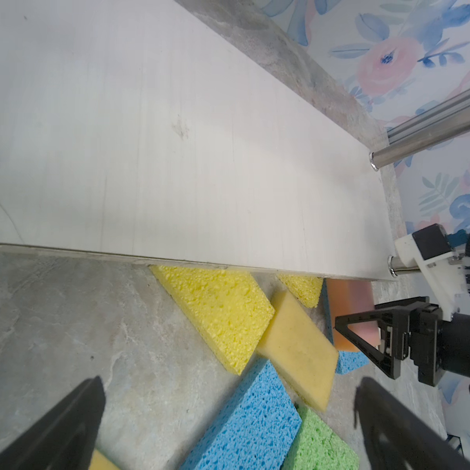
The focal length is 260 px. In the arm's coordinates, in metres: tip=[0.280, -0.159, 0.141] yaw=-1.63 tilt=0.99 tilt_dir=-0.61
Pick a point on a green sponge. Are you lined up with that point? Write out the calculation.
Green sponge: pixel (319, 451)
Where the gripper would land if lowered straight down: (118, 360)
Error right in the picture ≈ 0.213 m
Error up in the picture ≈ -0.093 m
Picture right, in the arm's axes = (cos(yaw), sin(yaw)) = (cos(-1.63), sin(-1.63)) = (-0.059, -0.998)
Picture up, in the arm's axes = (-sin(yaw), cos(yaw)) = (0.998, -0.059)
Move = error right * picture right + error up * picture up = 0.213 * (-0.059, -0.998) + (-0.093) * (0.998, -0.059) = (-0.105, -0.207) m
New position = tip + move = (0.280, -0.159) + (-0.105, -0.207) = (0.175, -0.366) m
Length of the move = sqrt((-0.105)^2 + (-0.207)^2) = 0.232 m
Lined up (within 0.02 m)? 0.232 >= 0.02, so no
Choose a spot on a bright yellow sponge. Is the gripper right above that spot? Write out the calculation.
Bright yellow sponge: pixel (220, 297)
Where the gripper would land if lowered straight down: (118, 360)
Error right in the picture ≈ 0.079 m
Error up in the picture ≈ 0.047 m
Picture right, in the arm's axes = (cos(yaw), sin(yaw)) = (cos(-1.63), sin(-1.63)) = (-0.059, -0.998)
Picture up, in the arm's axes = (-sin(yaw), cos(yaw)) = (0.998, -0.059)
Move = error right * picture right + error up * picture up = 0.079 * (-0.059, -0.998) + 0.047 * (0.998, -0.059) = (0.042, -0.082) m
New position = tip + move = (0.280, -0.159) + (0.042, -0.082) = (0.322, -0.241) m
Length of the move = sqrt(0.042^2 + (-0.082)^2) = 0.092 m
Lined up (within 0.02 m)? 0.092 >= 0.02, so no
